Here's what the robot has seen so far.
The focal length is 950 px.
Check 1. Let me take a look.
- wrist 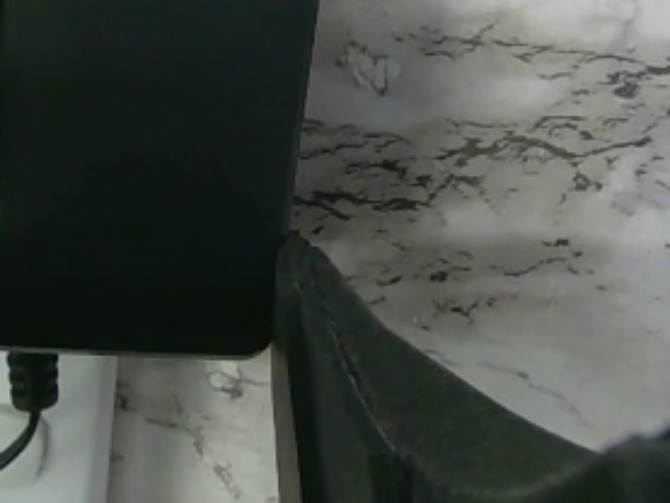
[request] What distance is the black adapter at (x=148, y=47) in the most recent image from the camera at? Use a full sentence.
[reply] The distance from the camera to the black adapter at (x=148, y=47) in the most recent image comes out to 126 millimeters.
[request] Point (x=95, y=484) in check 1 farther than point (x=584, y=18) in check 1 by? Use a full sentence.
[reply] The additional distance from the camera to point (x=95, y=484) in check 1, beyond point (x=584, y=18) in check 1, is 25 millimeters.
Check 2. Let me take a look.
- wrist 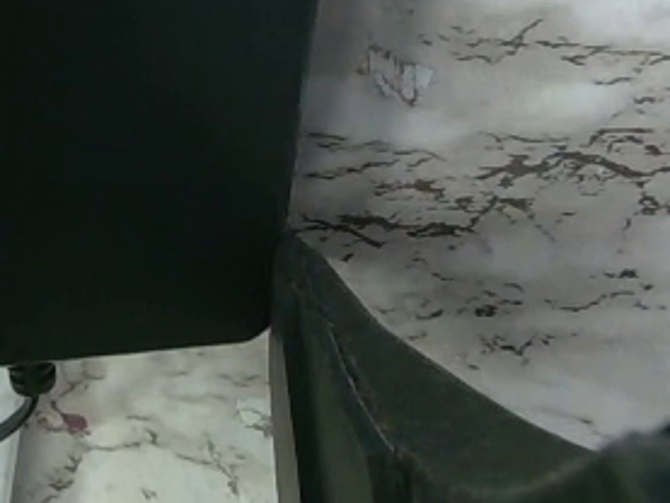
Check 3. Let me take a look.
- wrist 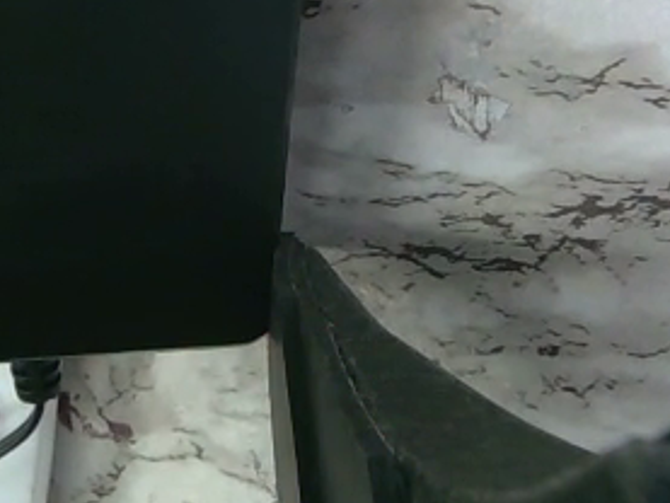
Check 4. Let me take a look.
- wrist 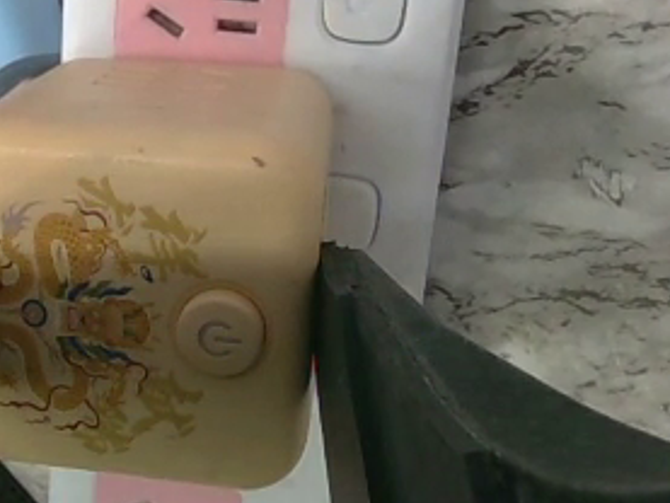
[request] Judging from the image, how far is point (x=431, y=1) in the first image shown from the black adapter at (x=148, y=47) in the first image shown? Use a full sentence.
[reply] The actual distance between point (x=431, y=1) in the first image shown and the black adapter at (x=148, y=47) in the first image shown is close to 60 millimeters.
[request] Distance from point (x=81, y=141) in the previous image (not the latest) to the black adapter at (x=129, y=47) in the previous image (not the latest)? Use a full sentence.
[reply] The distance from the black adapter at (x=129, y=47) in the previous image (not the latest) to point (x=81, y=141) in the previous image (not the latest) is 14 millimeters.
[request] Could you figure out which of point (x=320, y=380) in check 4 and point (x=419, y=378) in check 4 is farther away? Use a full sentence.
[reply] Of point (x=320, y=380) in check 4 and point (x=419, y=378) in check 4, the more remote from the camera is point (x=320, y=380) in check 4.
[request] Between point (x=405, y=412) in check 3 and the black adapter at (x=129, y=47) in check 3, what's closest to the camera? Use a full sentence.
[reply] Of point (x=405, y=412) in check 3 and the black adapter at (x=129, y=47) in check 3, the shallower in depth is point (x=405, y=412) in check 3.
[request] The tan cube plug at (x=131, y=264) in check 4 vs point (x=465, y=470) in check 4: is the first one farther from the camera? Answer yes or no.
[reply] yes
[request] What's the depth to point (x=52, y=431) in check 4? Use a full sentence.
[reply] The picture puts point (x=52, y=431) in check 4 at a depth of 141 millimeters.
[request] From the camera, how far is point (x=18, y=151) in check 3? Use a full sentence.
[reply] The picture puts point (x=18, y=151) in check 3 at a depth of 120 millimeters.
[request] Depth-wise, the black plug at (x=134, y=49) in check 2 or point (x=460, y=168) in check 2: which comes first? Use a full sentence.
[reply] Weighing the black plug at (x=134, y=49) in check 2 against point (x=460, y=168) in check 2 for camera distance, the nearer is the black plug at (x=134, y=49) in check 2.
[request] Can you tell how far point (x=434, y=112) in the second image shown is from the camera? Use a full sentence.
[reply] The range from the camera to point (x=434, y=112) in the second image shown is 149 millimeters.
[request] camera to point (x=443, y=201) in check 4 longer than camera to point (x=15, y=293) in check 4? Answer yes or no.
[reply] yes
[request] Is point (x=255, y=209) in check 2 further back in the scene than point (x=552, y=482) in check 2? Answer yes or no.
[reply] yes
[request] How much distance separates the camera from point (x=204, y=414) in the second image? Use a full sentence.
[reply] The range from the camera to point (x=204, y=414) in the second image is 185 millimeters.
